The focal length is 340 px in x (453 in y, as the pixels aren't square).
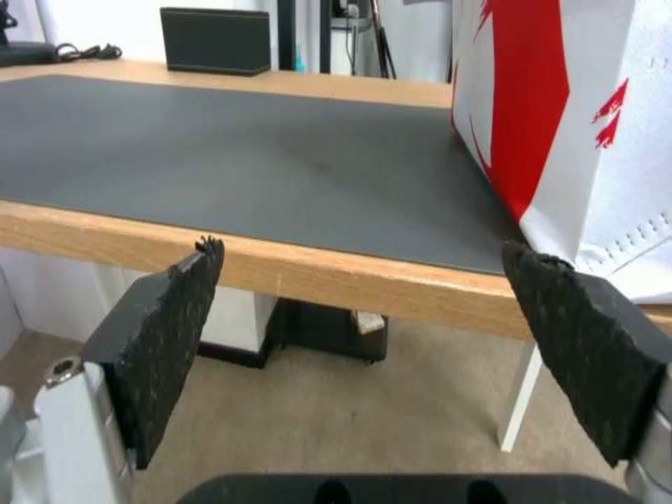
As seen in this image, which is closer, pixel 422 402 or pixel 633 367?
pixel 633 367

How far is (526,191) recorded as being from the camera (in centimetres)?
22.2

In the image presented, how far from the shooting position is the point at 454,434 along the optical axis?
1062mm

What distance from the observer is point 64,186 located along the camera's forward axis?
0.305 metres

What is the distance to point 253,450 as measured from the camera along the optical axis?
0.990m

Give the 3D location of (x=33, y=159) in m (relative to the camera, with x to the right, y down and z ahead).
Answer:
(-0.312, -0.072, 0.344)

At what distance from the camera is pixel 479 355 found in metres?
1.321

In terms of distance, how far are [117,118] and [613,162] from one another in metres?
0.536

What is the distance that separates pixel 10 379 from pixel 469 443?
1.550 meters

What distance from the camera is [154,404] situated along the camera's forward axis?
0.277 ft

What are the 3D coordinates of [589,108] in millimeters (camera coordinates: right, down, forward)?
(127, -56, 172)

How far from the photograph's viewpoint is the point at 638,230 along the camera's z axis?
0.594 ft

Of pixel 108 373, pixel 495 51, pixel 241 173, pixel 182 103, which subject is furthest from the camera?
pixel 182 103

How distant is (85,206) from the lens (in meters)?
0.278

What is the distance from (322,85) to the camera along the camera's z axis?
27.26 inches

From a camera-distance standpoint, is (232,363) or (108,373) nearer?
(108,373)

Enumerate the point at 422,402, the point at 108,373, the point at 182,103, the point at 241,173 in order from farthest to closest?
the point at 422,402 > the point at 182,103 > the point at 241,173 > the point at 108,373

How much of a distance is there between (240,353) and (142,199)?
3.213 feet

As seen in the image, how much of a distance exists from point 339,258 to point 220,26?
64.4 cm

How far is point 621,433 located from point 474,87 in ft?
0.870

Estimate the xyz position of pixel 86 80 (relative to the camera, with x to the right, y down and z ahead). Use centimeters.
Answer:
(-47.6, -24.6, 63.5)

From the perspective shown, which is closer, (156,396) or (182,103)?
(156,396)

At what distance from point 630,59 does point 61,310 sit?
162.2cm
